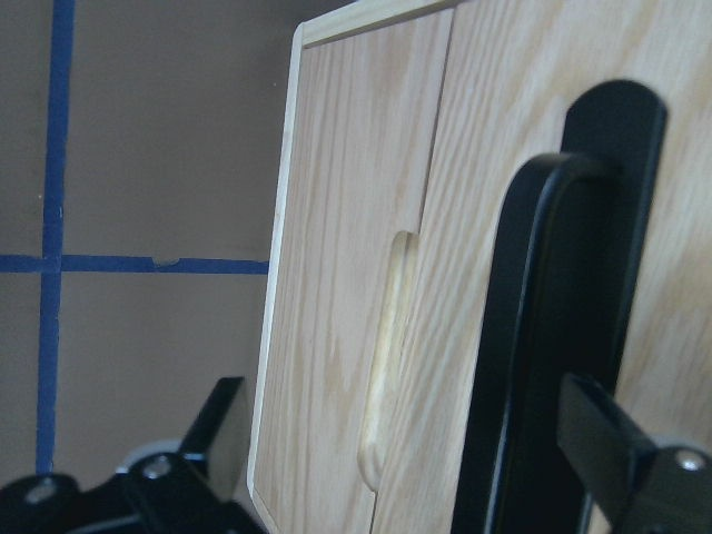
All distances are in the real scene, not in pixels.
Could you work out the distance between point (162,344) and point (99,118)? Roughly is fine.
about 143 millimetres
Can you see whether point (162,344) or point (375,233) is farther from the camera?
point (162,344)
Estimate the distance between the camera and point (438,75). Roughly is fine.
about 208 millimetres
